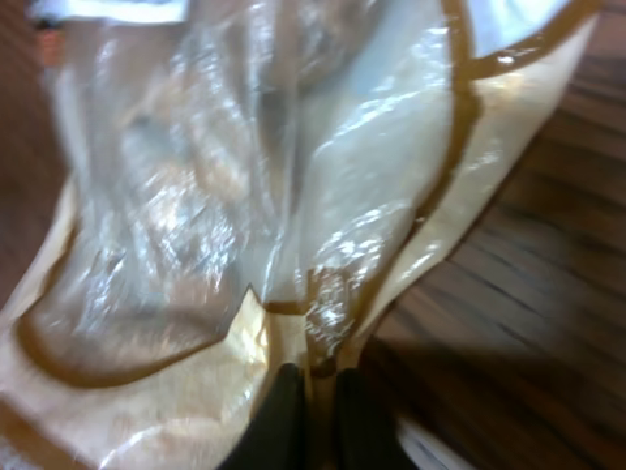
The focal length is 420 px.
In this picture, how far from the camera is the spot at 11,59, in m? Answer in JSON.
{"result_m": 0.210}
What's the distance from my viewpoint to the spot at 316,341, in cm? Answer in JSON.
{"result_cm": 10.1}
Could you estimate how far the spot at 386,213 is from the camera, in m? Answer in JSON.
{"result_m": 0.098}
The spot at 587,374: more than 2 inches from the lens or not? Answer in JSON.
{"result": true}
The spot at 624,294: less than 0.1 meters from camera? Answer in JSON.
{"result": true}
